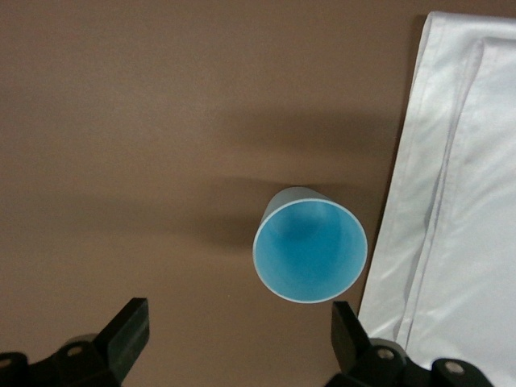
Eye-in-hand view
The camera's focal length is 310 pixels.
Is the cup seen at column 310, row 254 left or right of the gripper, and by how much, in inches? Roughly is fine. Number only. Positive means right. 2
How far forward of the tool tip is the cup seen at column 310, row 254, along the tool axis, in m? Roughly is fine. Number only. 0.11
